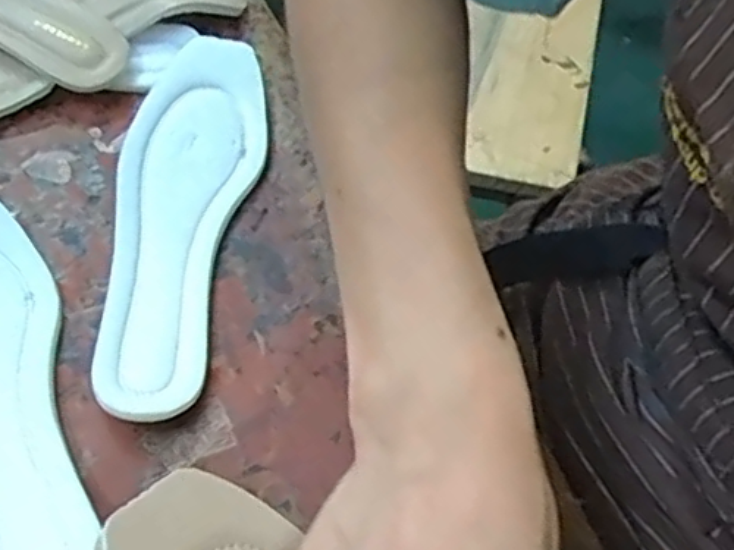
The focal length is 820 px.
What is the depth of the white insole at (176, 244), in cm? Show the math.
Edge pixels: (227, 39), (121, 420)
Real span: about 20.3 cm
Span in the image = sqrt((227 - 121)^2 + (420 - 39)^2) = 395 px
Distance from the camera = focal length * real span / span in the image = 820 * 20.3 / 395 = 42.1 cm
